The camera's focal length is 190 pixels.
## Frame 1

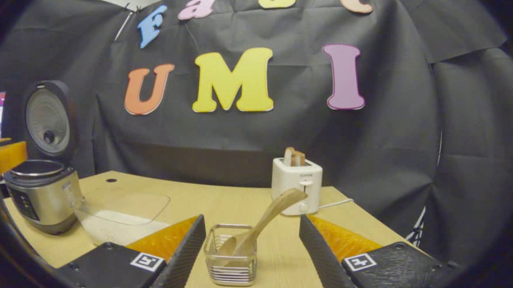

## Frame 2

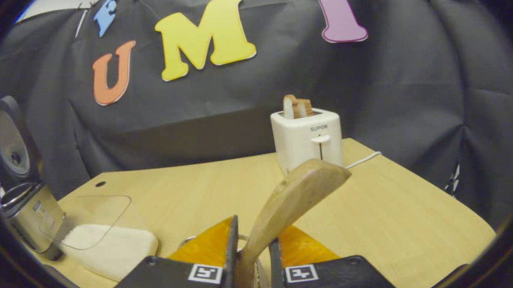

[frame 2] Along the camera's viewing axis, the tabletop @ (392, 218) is 23.7 centimeters out.
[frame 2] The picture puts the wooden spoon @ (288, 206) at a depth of 9.2 centimeters.
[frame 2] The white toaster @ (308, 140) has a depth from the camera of 39.0 centimeters.
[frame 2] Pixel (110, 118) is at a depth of 68.0 centimeters.
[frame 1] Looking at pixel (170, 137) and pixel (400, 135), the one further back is pixel (170, 137).
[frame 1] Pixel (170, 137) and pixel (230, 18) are 74.3 centimeters apart.
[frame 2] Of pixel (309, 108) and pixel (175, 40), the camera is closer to pixel (309, 108).
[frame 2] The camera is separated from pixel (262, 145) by 65.3 centimeters.
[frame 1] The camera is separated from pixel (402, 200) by 61.7 centimeters.
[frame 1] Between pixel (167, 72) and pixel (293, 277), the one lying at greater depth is pixel (167, 72).
